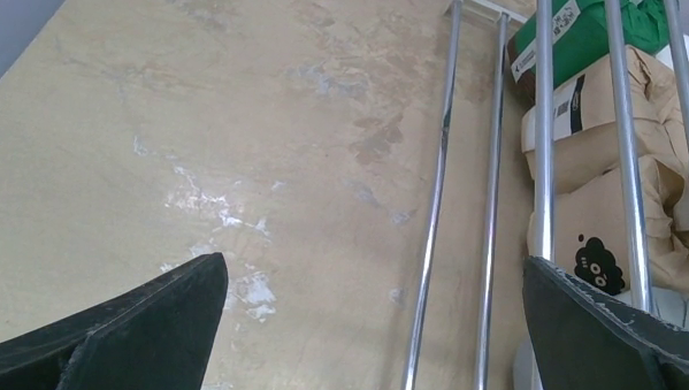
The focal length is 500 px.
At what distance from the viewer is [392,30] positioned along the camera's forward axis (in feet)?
1.72

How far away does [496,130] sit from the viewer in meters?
0.49

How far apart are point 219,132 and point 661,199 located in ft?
1.13

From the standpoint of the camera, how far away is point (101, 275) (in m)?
0.35

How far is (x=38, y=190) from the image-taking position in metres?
0.37

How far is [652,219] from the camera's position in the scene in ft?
1.05

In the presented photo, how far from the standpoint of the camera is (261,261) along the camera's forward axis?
15.24 inches

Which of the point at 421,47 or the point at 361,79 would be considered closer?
the point at 361,79

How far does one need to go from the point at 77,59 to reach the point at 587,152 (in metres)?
0.42

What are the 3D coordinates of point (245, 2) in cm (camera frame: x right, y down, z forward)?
(-9.4, -18.5, 48.4)

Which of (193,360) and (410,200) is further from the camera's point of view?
(410,200)

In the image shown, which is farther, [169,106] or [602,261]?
[169,106]

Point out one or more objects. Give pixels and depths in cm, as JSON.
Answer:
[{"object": "shelved rolls", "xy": [581, 150], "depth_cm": 38.8}]

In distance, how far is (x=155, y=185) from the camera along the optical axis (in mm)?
390

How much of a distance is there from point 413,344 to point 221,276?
271 mm

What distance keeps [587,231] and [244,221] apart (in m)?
0.27

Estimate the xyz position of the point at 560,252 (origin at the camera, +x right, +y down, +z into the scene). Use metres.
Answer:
(0.174, 0.046, 0.383)

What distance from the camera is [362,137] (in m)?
0.46
